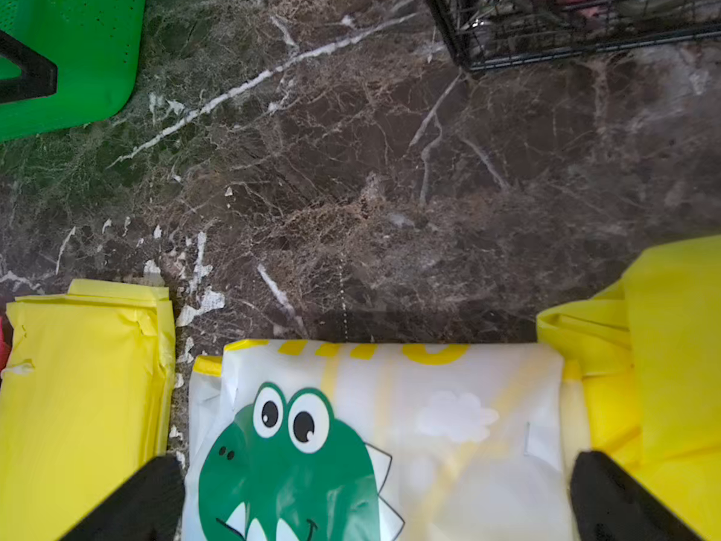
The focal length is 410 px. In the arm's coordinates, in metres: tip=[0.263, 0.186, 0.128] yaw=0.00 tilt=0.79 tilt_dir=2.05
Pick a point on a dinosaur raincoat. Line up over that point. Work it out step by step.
Dinosaur raincoat: at (453, 450)
Where the gripper would land: (453, 423)
Gap right in the picture ~ 0.000 m
Gap up in the picture ~ -0.010 m
Picture right, in the arm's axes = (cos(yaw), sin(yaw)) = (cos(0.00), sin(0.00)) = (1.000, 0.000)
Picture up, in the arm's axes = (-sin(yaw), cos(yaw)) = (0.000, 1.000)
Move = gap right * picture right + gap up * picture up = 0.000 * (1.000, 0.000) + (-0.010) * (0.000, 1.000) = (0.000, -0.010) m
Goal = tip + move = (0.263, 0.186) + (0.000, -0.010) = (0.263, 0.176) m
Distance to move = sqrt(0.000**2 + (-0.010)**2) = 0.010 m
Already lined up (within 0.02 m)? 0.010 < 0.02, so yes
